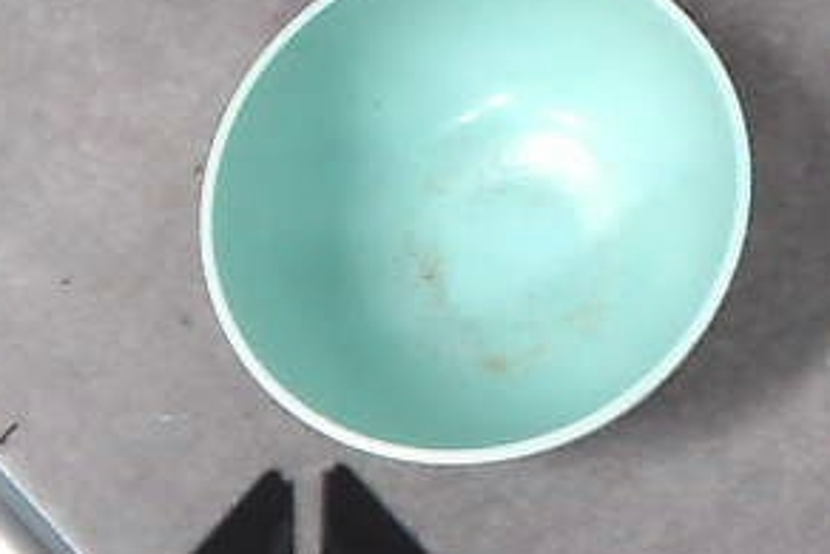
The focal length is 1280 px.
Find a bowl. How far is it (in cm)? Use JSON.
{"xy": [478, 180], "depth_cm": 33.5}
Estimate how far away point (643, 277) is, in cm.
30.2
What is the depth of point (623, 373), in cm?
27.6
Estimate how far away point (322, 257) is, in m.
0.326
